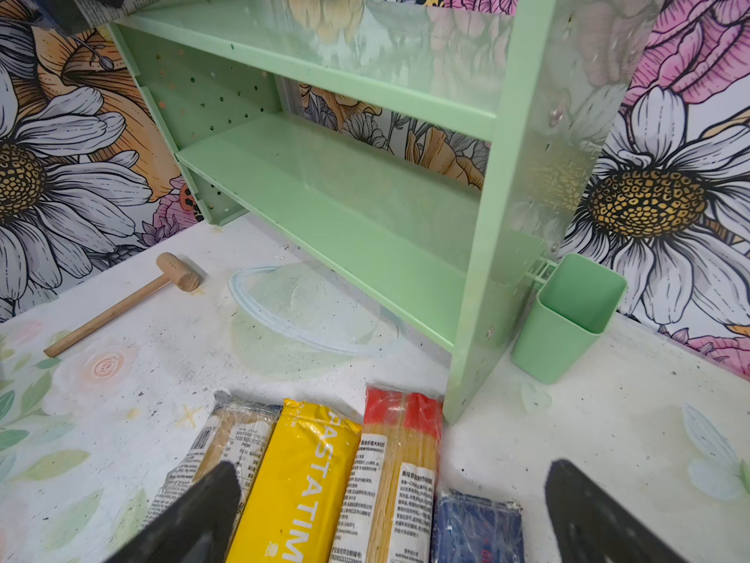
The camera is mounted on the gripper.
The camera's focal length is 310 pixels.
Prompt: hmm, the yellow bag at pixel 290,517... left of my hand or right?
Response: Left

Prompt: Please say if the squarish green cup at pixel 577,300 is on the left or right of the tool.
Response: Right

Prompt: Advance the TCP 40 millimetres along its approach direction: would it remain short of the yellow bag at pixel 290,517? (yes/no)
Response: Yes

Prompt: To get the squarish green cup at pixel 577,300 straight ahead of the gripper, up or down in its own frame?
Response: Down

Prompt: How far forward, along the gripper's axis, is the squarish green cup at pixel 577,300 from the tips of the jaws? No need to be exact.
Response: About 24 centimetres

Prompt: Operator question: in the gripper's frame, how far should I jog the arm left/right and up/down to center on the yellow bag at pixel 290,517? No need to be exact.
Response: Left by 8 centimetres; down by 17 centimetres

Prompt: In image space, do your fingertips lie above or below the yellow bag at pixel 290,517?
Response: Above

